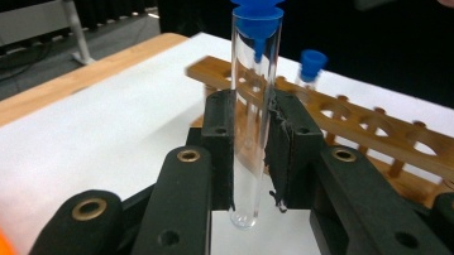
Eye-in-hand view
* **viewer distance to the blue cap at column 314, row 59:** 192 millimetres
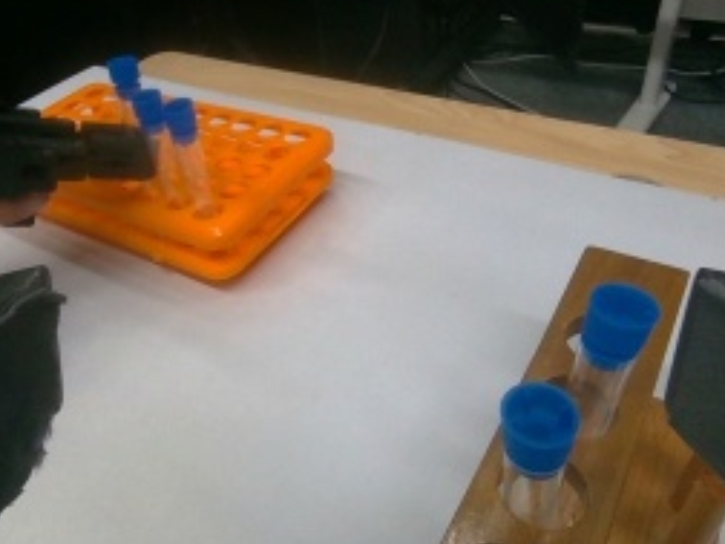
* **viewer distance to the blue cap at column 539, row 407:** 141 millimetres
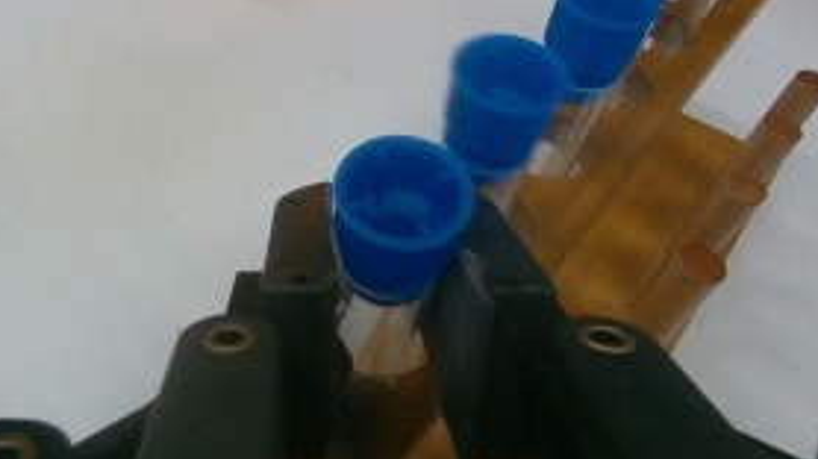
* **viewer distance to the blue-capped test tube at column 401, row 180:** 88 millimetres
